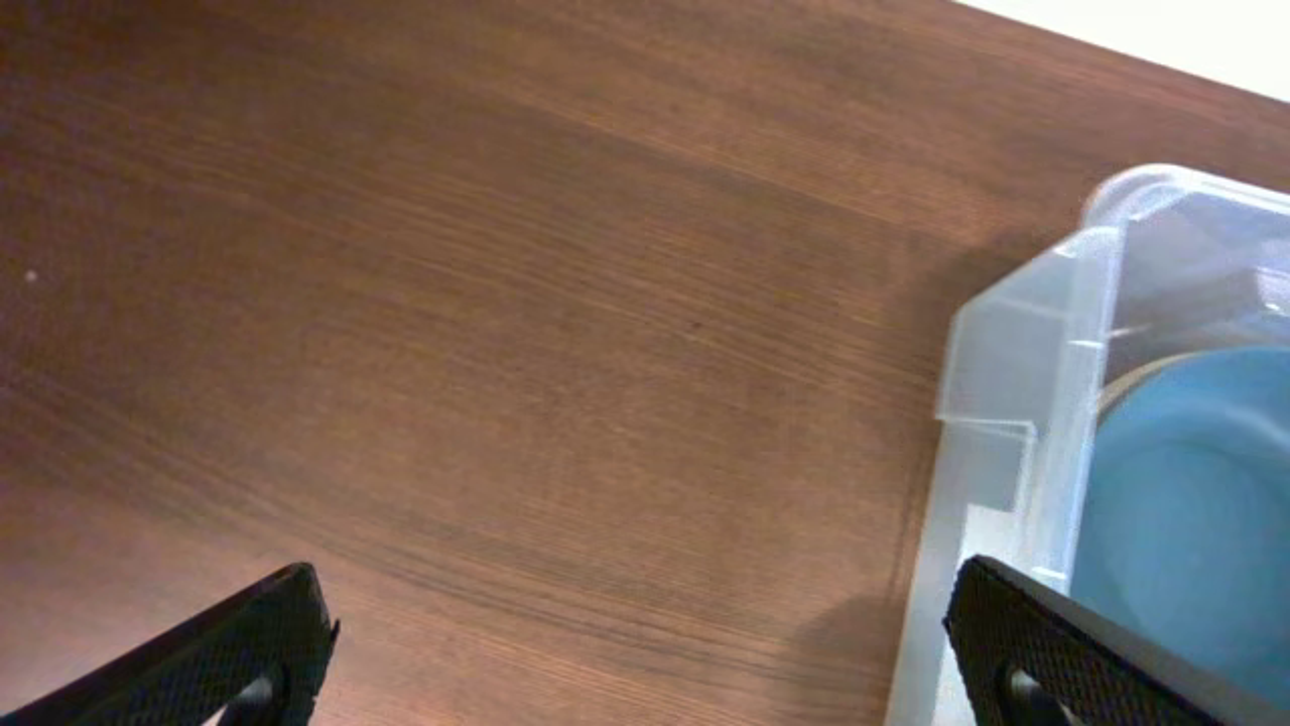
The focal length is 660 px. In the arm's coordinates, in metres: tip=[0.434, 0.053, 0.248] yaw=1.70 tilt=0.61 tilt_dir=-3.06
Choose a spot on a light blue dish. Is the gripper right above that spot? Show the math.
Light blue dish: at (1184, 531)
Going straight down, the gripper lands at: (627, 503)
Error right in the picture ≈ 0.289 m
Error up in the picture ≈ -0.012 m
Picture right, in the arm's axes = (cos(yaw), sin(yaw)) = (cos(1.70), sin(1.70)) = (-0.129, 0.992)
Picture up, in the arm's axes = (-sin(yaw), cos(yaw)) = (-0.992, -0.129)
Move = error right × picture right + error up × picture up = 0.289 × (-0.129, 0.992) + (-0.012) × (-0.992, -0.129) = (-0.025, 0.288) m
New position = tip + move = (0.434, 0.053) + (-0.025, 0.288) = (0.409, 0.341) m
Length of the move = √((-0.025)² + 0.288²) = 0.289 m
Lined up (within 0.02 m)? 0.289 ≥ 0.02, so no
